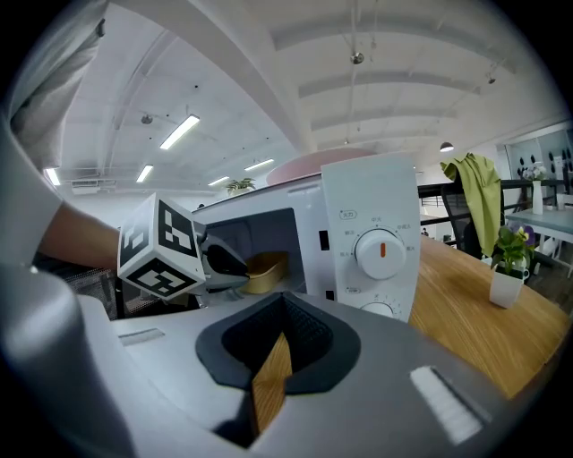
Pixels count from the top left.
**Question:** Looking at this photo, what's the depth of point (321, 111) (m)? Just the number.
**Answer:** 2.803

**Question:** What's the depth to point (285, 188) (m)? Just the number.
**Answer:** 0.157

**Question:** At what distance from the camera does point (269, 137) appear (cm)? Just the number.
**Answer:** 366.8

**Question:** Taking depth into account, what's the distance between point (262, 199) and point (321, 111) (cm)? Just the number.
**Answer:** 406.3

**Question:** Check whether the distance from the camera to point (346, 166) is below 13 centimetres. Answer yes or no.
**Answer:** Yes

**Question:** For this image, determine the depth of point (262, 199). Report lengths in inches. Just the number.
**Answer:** 6.7

